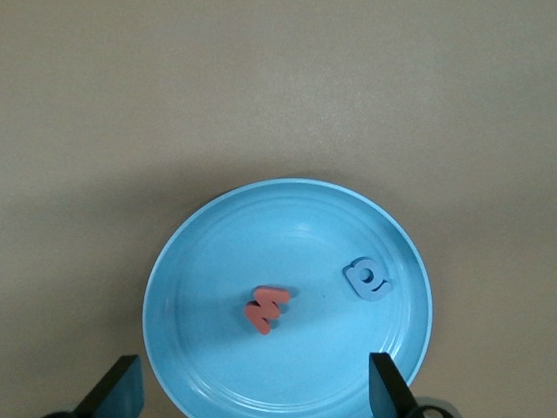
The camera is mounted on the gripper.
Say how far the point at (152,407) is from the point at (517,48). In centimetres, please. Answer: ~37.2 cm
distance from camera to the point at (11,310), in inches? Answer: ~10.7 in
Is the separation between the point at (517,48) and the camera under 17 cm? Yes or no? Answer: no
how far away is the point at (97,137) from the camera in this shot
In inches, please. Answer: ~10.3 in
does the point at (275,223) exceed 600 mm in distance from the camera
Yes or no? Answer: no
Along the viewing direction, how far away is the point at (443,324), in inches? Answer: ~11.4 in
